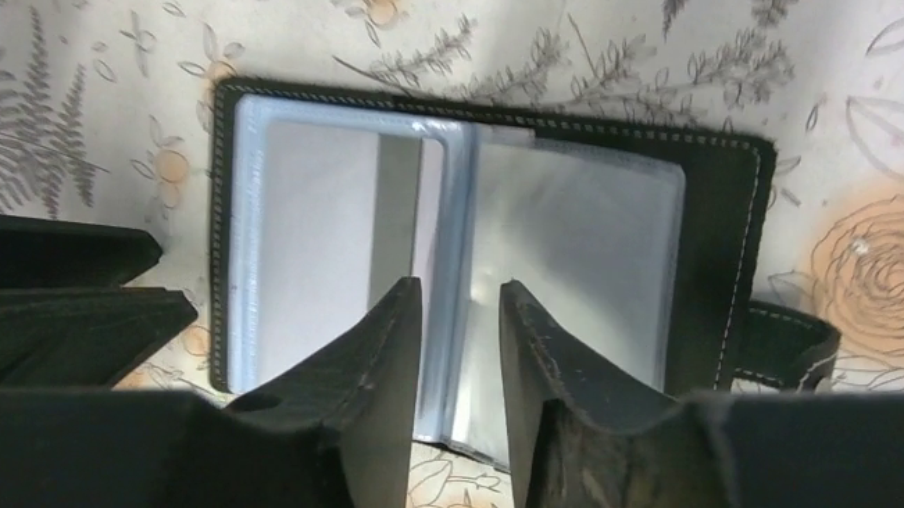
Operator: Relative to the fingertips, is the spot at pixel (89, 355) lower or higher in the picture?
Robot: lower
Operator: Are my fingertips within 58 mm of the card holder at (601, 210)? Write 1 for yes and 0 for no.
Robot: 1
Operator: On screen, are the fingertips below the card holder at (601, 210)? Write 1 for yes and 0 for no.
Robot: 1
